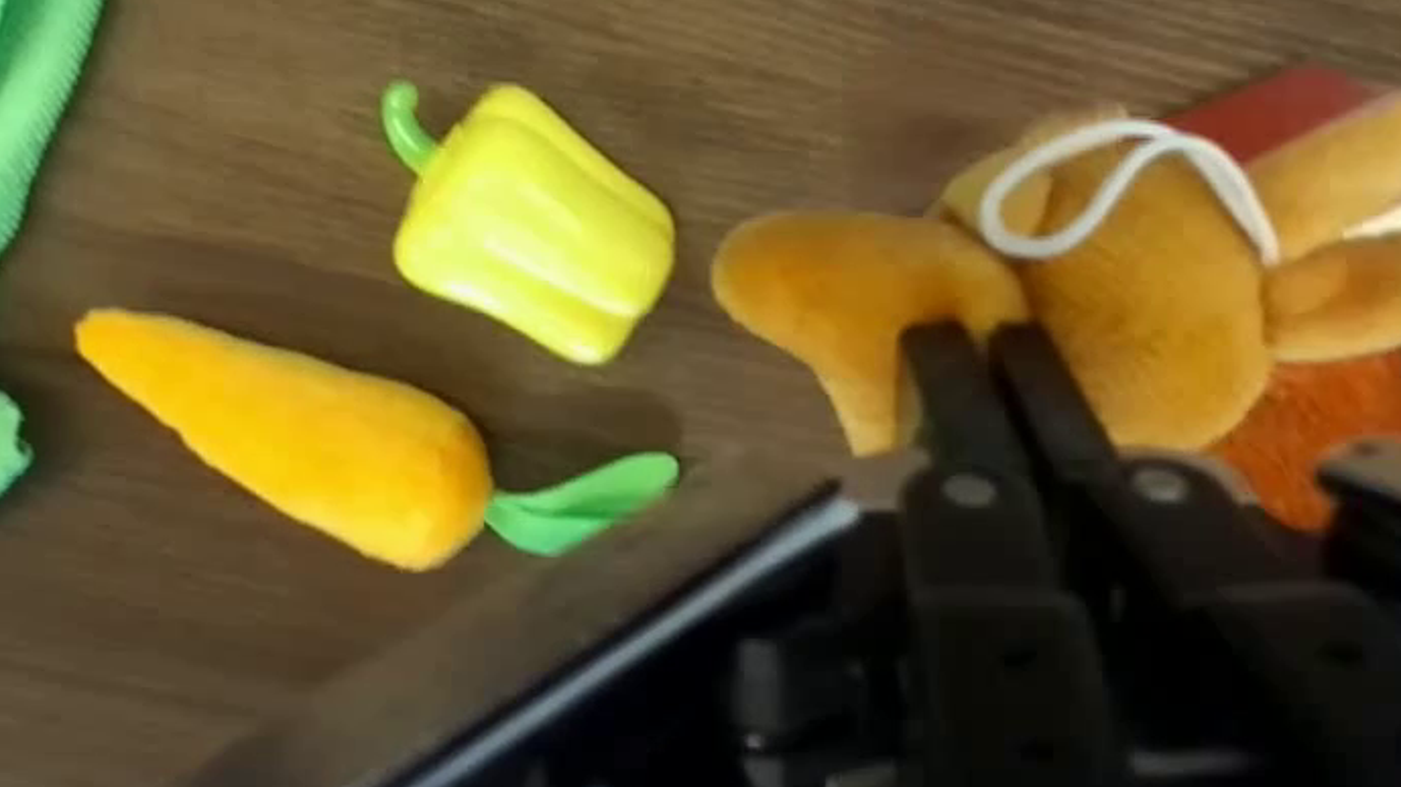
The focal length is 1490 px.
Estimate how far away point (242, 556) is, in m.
0.41
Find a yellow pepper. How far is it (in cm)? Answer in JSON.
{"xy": [531, 240], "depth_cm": 33.6}
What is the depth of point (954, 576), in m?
0.11
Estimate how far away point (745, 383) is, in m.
0.38
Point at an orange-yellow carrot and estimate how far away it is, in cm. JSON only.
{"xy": [332, 440], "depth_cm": 36.5}
